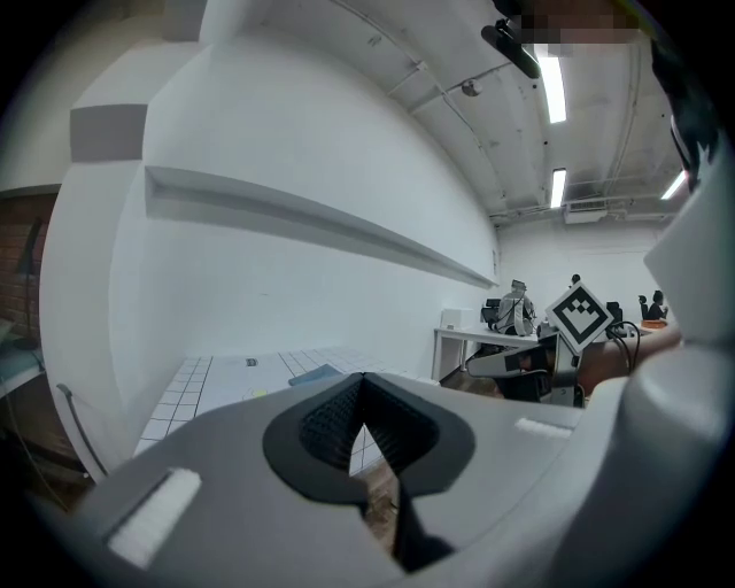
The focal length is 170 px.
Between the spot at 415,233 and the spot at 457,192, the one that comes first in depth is the spot at 415,233.
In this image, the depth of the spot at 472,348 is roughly 2.55 m.
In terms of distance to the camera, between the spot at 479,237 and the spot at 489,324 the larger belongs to the spot at 479,237.
